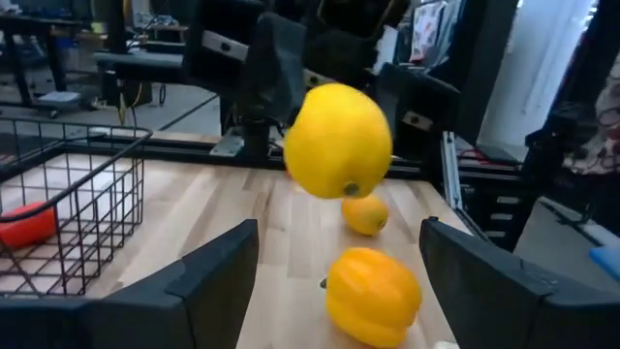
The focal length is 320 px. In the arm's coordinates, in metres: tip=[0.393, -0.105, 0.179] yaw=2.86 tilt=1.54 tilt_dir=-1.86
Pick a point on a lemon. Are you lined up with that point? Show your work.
Lemon: at (338, 139)
Where the gripper would land if lowered vertically: below the image
Gap right in the image ≈ -0.004 m
Gap up in the image ≈ 0.027 m
Image right, in the arm's axes = (cos(yaw), sin(yaw)) = (cos(2.86), sin(2.86)) = (-0.961, 0.278)
Image up, in the arm's axes = (-sin(yaw), cos(yaw)) = (-0.278, -0.961)
Move = gap right · image right + gap up · image up = -0.004 · (-0.961, 0.278) + 0.027 · (-0.278, -0.961) = (-0.004, -0.027) m
New position = tip + move = (0.393, -0.105) + (-0.004, -0.027) = (0.389, -0.132) m
Distance to move = √((-0.004)² + (-0.027)²) = 0.027 m
Lined up (within 0.02 m)? 0.027 ≥ 0.02, so no
